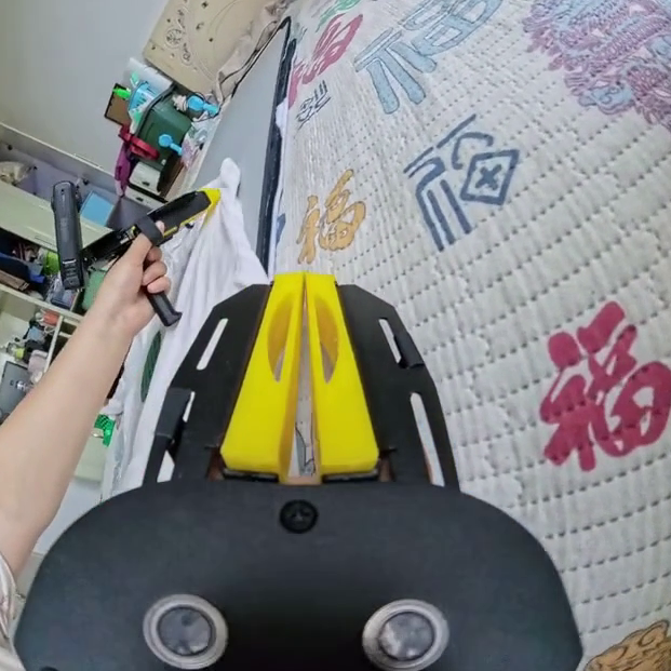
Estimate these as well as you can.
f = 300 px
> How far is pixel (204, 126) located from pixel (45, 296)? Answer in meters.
roughly 2.73m
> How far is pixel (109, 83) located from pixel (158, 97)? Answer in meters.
roughly 0.80m
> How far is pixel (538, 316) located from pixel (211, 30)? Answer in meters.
roughly 2.94m
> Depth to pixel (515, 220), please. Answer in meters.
Pixel (515, 220) sits about 0.15m away.
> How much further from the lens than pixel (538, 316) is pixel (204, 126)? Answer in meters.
Pixel (204, 126) is 1.52m farther back.
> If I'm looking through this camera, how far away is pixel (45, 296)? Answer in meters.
It's 2.45m away.
